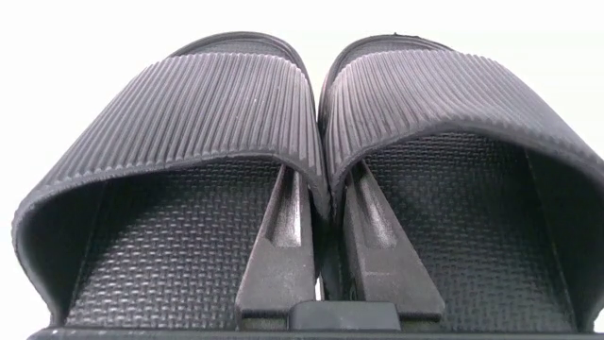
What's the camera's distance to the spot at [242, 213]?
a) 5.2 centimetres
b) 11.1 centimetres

b

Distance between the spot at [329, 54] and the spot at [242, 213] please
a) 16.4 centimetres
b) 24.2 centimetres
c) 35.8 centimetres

b

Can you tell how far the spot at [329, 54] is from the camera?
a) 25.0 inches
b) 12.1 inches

b

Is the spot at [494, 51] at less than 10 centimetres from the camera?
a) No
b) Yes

a

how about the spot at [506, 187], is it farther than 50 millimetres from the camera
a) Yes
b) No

a

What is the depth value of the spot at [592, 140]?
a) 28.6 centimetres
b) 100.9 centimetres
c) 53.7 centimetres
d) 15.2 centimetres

a

